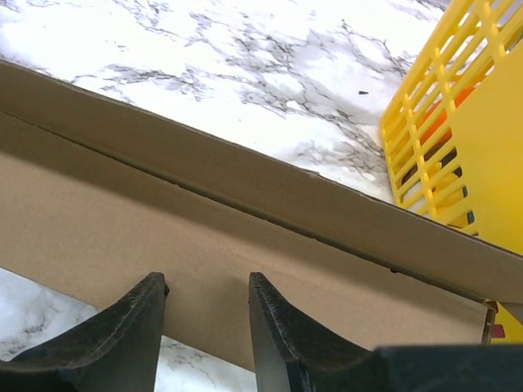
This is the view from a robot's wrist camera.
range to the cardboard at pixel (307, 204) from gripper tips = 5 cm.
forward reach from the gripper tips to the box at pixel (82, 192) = 3 cm.
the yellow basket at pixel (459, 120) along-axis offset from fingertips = 15 cm.
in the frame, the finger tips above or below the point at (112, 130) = Below.
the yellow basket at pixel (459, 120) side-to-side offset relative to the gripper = Right: 17 cm.
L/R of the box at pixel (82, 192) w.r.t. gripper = Left.
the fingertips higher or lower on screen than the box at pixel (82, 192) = Lower.
